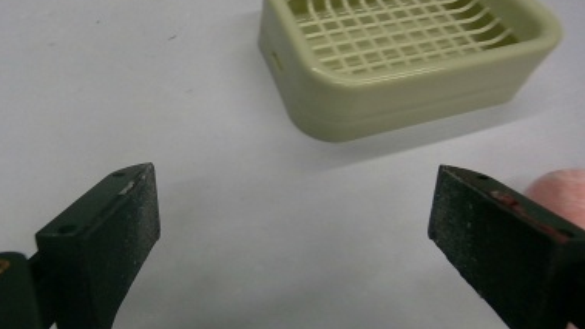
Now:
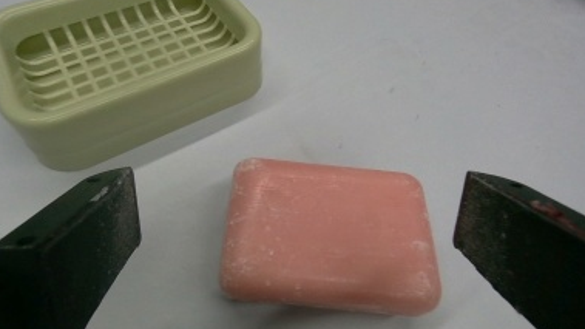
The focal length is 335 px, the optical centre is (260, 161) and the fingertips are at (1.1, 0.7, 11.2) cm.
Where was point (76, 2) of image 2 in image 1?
out of view
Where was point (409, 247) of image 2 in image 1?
out of view
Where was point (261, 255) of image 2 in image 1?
out of view
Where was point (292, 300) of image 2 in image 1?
out of view
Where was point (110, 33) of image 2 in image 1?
[366, 7]
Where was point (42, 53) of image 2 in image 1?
[302, 16]
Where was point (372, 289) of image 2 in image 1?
out of view
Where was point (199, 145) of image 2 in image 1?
[458, 143]
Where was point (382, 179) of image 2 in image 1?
out of view
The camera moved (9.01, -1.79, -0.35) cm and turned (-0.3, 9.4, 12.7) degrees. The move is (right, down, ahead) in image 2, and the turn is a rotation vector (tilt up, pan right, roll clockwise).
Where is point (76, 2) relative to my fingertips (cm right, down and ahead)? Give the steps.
Same point in image 1: out of view, so can't triangulate
Depth ≈ 17.3 cm
Right of the camera = (x - centre x) × depth / focal length = (76 - 260) × 17.3 / 335 = -9.5 cm
Down from the camera = (y - centre y) × depth / focal length = (2 - 161) × 17.3 / 335 = -8.2 cm
Offset = (right, down, depth) - fingertips = (-9.5, -8.2, 17.3) - (1.1, 0.7, 11.2) = (-10.6, -8.9, 6.1) cm
Between the fingers? no
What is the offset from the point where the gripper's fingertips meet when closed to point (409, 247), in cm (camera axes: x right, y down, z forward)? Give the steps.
Same point in image 1: out of view, so can't triangulate
Depth ≈ 11.5 cm
Right of the camera = (x - centre x) × depth / focal length = (409 - 260) × 11.5 / 335 = 5.1 cm
Down from the camera = (y - centre y) × depth / focal length = (247 - 161) × 11.5 / 335 = 3.0 cm
Offset = (right, down, depth) - fingertips = (5.1, 3.0, 11.5) - (1.1, 0.7, 11.2) = (4.0, 2.3, 0.3) cm
Between the fingers? no
